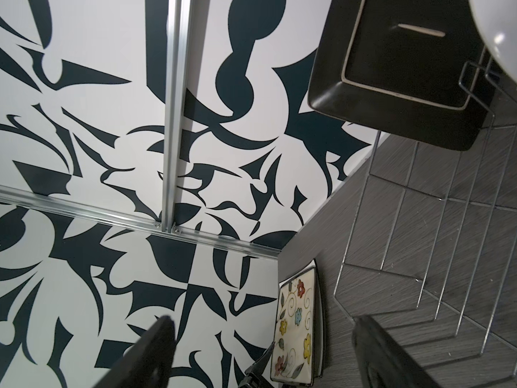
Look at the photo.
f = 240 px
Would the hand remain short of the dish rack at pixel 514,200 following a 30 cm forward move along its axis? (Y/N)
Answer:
N
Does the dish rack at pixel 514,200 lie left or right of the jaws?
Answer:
right
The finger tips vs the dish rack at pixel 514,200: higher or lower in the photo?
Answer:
lower
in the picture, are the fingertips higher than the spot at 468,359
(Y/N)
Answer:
Y
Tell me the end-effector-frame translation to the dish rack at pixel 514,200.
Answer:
26.6 cm to the right / 3.6 cm down / 15.7 cm forward
